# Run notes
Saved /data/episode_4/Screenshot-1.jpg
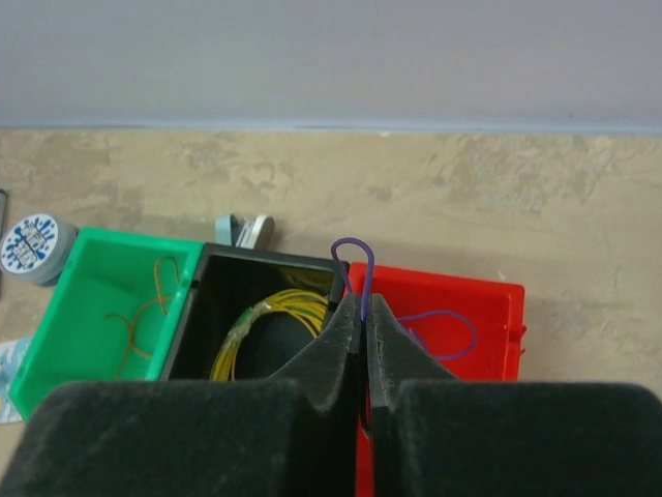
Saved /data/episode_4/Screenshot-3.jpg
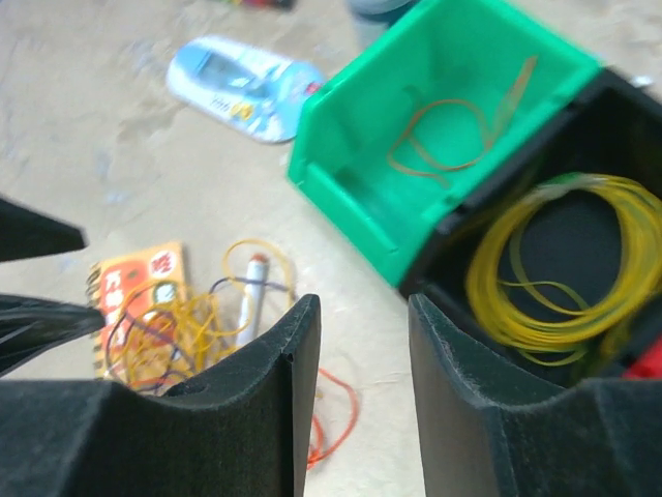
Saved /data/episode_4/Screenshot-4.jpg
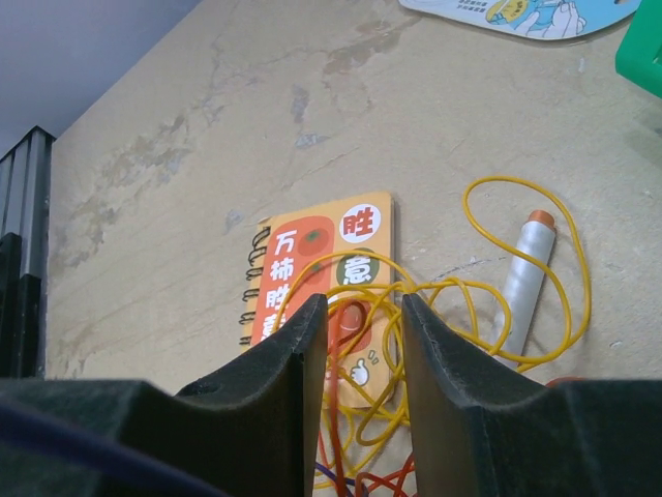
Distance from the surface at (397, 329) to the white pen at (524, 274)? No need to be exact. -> 6 cm
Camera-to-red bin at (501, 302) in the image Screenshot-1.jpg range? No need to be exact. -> 29 cm
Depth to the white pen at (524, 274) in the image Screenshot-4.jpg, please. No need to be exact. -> 17 cm
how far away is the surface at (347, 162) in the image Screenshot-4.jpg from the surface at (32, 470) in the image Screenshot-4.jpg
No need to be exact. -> 24 cm
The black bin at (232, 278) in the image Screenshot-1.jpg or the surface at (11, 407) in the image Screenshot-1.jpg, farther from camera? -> the surface at (11, 407) in the image Screenshot-1.jpg
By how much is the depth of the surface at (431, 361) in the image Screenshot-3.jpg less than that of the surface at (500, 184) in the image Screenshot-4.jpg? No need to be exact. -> 11 cm
